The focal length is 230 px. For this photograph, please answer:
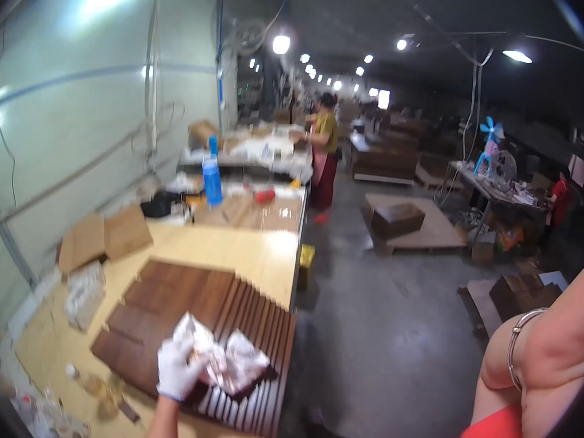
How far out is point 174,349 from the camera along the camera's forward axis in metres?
0.356

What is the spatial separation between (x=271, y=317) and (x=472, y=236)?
264.2cm

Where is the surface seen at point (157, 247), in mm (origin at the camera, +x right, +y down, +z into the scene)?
(-637, 139, 924)

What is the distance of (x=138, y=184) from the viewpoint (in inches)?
57.05

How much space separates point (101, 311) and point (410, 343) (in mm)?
1814

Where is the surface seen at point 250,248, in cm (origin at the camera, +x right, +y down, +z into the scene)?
(-18.1, 12.9, 95.9)

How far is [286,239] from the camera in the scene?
104.7 cm

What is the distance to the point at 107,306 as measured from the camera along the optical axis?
1.977 feet

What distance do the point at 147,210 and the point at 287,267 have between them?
2.726ft

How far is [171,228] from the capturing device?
3.504 feet

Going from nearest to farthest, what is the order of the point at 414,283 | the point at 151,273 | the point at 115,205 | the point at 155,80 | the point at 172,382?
1. the point at 172,382
2. the point at 151,273
3. the point at 115,205
4. the point at 155,80
5. the point at 414,283

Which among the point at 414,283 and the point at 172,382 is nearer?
the point at 172,382

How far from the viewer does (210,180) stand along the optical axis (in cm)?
124.2

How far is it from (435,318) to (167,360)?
1.855 m

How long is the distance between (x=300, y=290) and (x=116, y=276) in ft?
4.403

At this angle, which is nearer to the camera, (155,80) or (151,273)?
(151,273)

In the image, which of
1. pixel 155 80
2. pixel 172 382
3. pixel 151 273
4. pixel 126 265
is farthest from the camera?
pixel 155 80

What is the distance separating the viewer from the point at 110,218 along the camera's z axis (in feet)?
3.222

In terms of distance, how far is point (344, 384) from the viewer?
3.645 ft

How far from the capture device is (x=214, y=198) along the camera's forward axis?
129.7 centimetres

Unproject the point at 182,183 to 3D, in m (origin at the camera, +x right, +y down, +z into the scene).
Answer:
(-0.755, -0.245, 1.414)

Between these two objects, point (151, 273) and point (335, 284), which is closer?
point (151, 273)

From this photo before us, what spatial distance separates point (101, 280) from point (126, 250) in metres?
0.227
